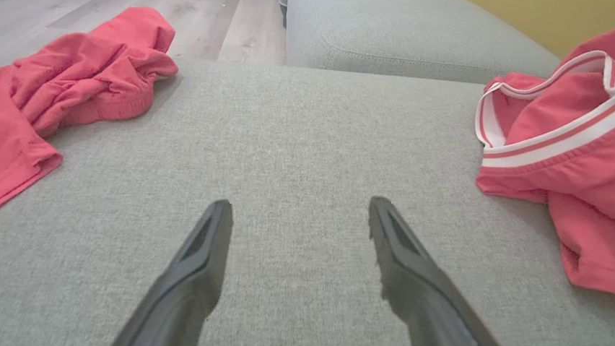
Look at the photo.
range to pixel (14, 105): 0.240 m
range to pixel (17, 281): 0.171 m
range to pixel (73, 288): 0.173 m
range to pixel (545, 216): 0.254 m
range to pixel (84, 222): 0.203 m
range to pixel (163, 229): 0.206 m
